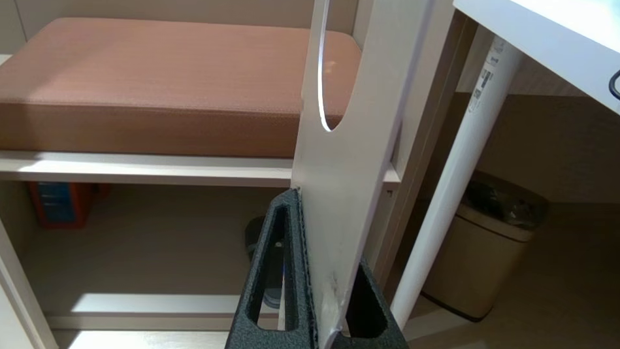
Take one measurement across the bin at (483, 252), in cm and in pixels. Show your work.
Physical size ≈ 33.2 cm
Edge pixels: (455, 313), (514, 185)
Size in pixels = √((514 - 455)² + (313 - 185)²) = 141 px
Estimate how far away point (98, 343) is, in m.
0.925
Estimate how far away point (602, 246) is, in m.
1.264
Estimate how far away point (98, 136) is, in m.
0.693
